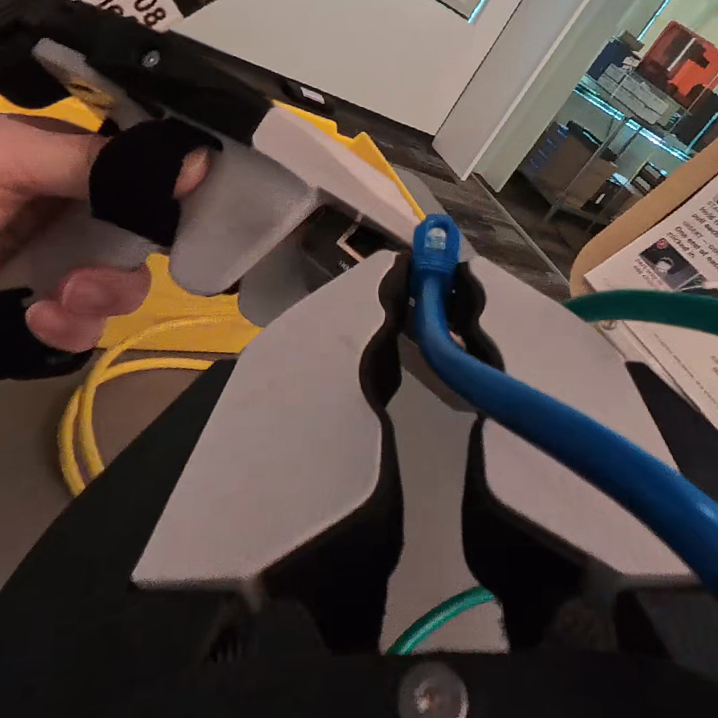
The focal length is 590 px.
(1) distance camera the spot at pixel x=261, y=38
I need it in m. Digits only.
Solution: 2.76
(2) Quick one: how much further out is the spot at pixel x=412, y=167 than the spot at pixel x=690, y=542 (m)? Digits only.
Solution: 3.12
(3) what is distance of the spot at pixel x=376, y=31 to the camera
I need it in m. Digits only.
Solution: 2.95
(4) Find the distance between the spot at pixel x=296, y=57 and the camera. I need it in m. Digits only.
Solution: 2.90
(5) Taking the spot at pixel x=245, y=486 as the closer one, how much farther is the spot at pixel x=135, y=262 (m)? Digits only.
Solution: 0.13
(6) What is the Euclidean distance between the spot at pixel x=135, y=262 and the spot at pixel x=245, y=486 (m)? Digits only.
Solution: 0.15
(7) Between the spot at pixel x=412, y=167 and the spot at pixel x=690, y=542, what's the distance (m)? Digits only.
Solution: 3.33
